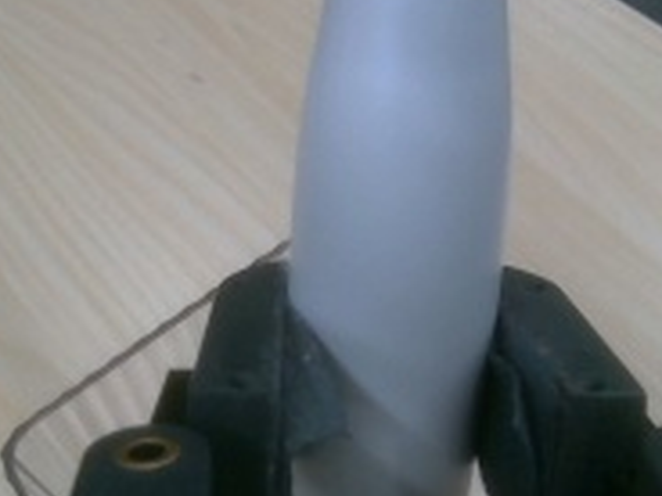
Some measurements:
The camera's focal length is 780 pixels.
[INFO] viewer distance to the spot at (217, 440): 7.1 centimetres
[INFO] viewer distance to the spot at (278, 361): 7.7 centimetres
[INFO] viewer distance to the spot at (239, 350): 7.8 centimetres
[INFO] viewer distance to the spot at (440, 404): 8.5 centimetres
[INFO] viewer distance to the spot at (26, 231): 31.6 centimetres
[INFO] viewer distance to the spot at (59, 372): 27.9 centimetres
